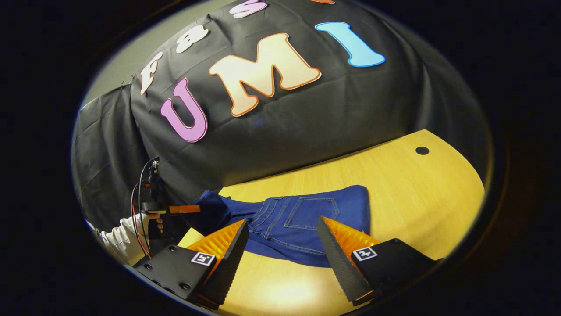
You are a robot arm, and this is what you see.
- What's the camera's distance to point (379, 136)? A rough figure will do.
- 45 centimetres.
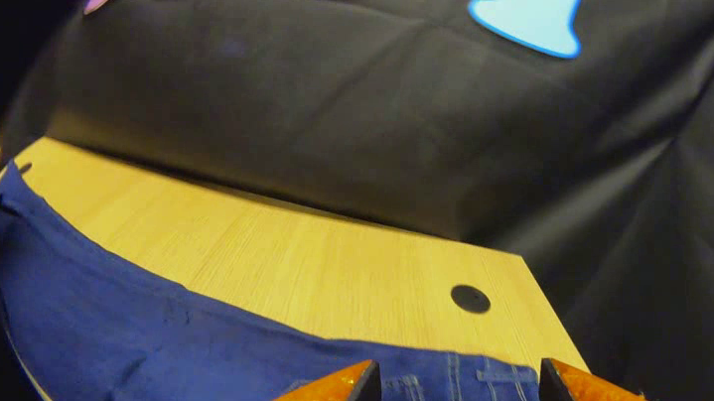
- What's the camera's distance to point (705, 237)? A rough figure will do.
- 33 centimetres.
